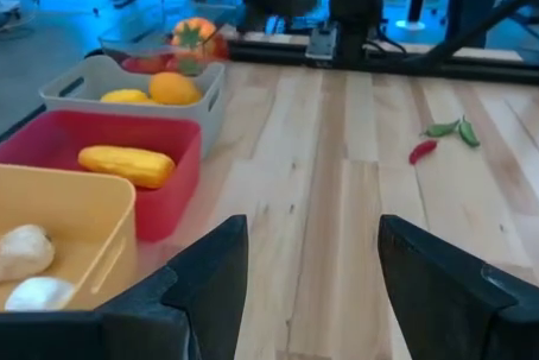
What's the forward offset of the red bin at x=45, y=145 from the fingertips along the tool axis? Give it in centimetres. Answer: Around 31.4 centimetres
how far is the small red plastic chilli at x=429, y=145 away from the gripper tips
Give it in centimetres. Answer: Around 43.2 centimetres
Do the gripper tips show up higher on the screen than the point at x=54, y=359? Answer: Yes
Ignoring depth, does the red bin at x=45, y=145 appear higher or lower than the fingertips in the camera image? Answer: Higher
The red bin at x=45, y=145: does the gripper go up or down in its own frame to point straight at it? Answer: Down
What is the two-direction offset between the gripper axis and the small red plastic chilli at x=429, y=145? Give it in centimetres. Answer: Right 18.4 centimetres, then down 8.7 centimetres
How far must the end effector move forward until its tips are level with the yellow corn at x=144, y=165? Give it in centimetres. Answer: Around 28.1 centimetres
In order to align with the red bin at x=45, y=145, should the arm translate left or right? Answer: Left
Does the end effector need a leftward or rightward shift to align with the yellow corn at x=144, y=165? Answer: Left
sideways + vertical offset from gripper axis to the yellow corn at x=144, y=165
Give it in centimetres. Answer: Left 15.1 centimetres, then down 7.9 centimetres
